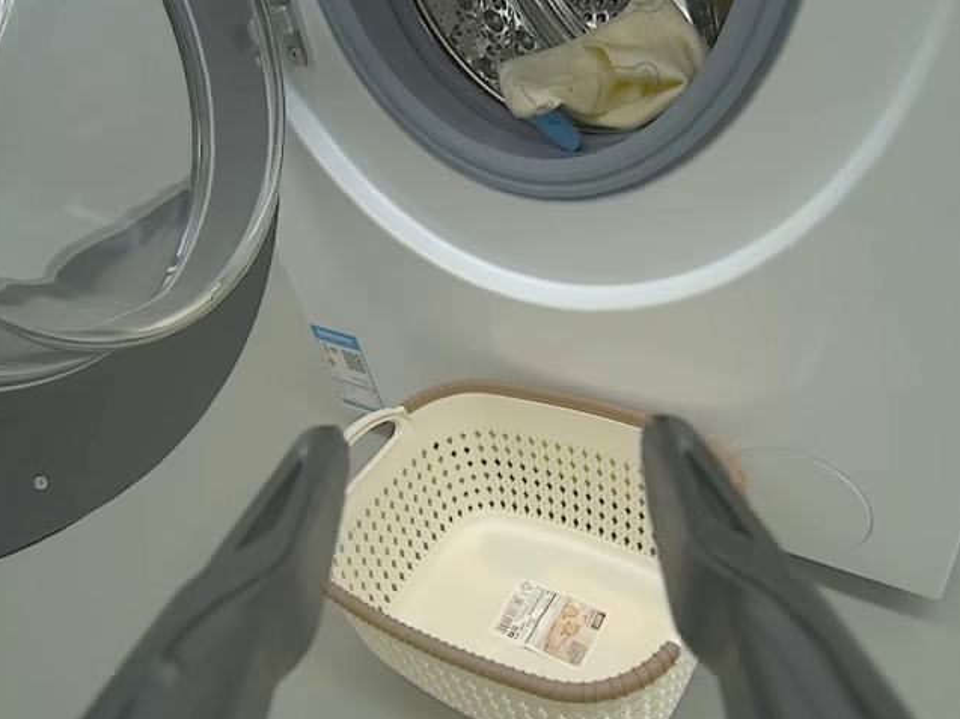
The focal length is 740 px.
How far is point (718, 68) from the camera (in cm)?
37.1
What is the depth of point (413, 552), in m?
0.60
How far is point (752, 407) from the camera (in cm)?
47.0
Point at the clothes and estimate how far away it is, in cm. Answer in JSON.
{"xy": [614, 71], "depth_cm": 47.4}
